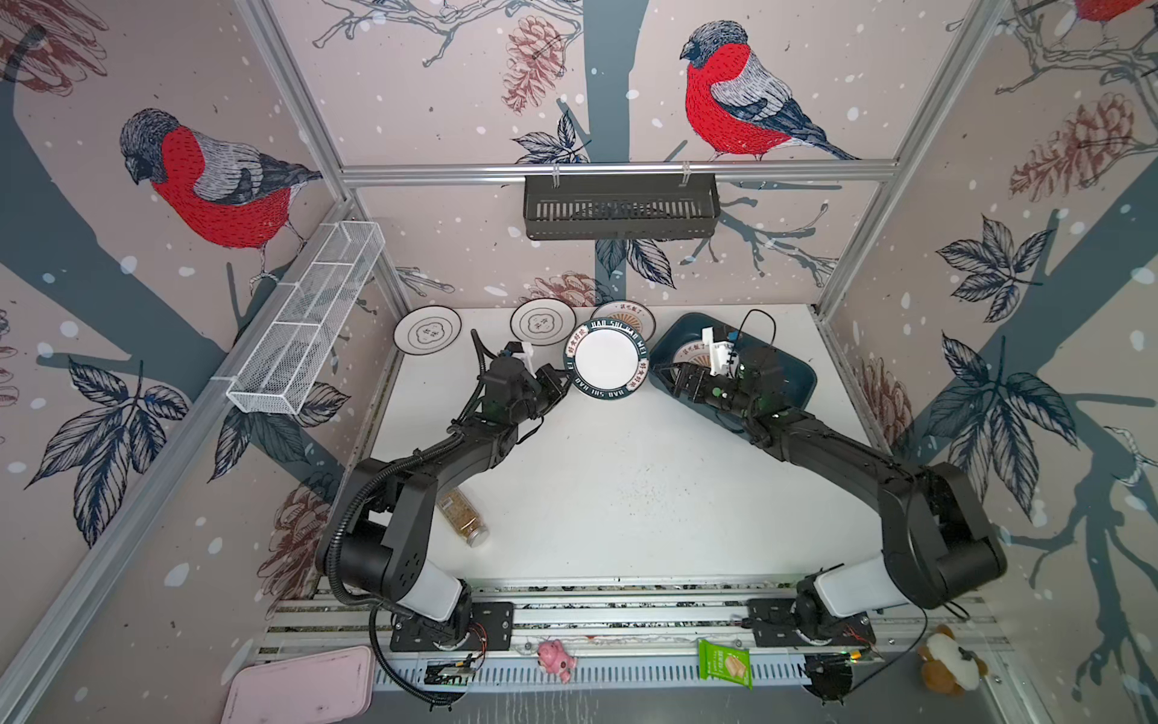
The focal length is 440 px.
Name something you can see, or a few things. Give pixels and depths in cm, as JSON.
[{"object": "pink plush toy", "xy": [552, 656], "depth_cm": 69.5}, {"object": "pink tray lid", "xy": [332, 683], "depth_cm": 67.9}, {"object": "green snack packet", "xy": [728, 663], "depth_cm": 69.6}, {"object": "spice jar with granules", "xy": [465, 522], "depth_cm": 81.7}, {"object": "brown white plush dog", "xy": [949, 670], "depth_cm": 68.0}, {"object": "aluminium horizontal frame bar", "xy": [350, 170], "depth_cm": 93.8}]
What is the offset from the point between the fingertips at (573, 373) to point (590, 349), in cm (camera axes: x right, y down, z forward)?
3.4, -4.9, 2.8
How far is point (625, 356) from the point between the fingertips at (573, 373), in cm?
11.5
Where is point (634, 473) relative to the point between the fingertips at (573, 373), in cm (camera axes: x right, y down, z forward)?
12.7, 21.3, 3.7
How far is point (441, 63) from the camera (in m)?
0.81
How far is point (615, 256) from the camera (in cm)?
115.0
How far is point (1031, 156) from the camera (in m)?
0.65
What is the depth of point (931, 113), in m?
0.84
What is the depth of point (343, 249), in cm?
92.0
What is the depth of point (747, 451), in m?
0.96
